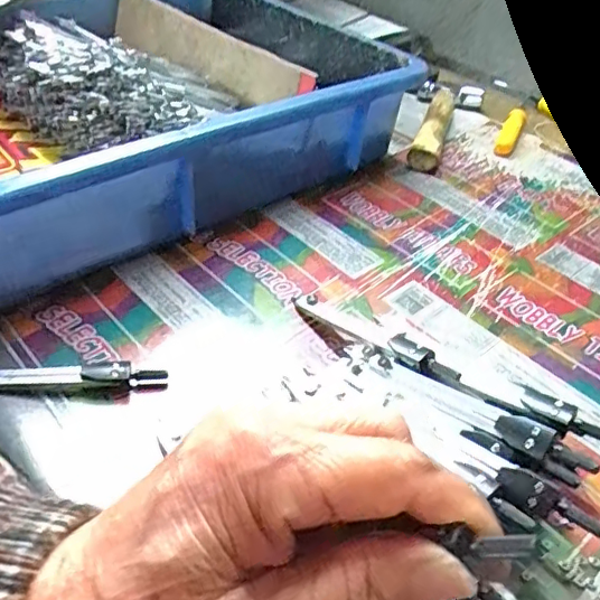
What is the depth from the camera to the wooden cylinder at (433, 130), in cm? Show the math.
Edges: (443, 87), (419, 172)
Actual size across the view ~ 7.5 cm
Apparent size = sqrt((443 - 419)**2 + (172 - 87)**2) = 88 px
Focal length ~ 620 px
Depth = focal length * actual size / apparent size = 620 * 7.5 / 88 = 52.8 cm
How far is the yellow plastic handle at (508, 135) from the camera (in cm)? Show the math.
Edges: (520, 108), (499, 156)
Actual size across the view ~ 4.6 cm
Apparent size = sqrt((520 - 499)**2 + (156 - 108)**2) = 52 px
Depth = focal length * actual size / apparent size = 620 * 4.6 / 52 = 54.8 cm
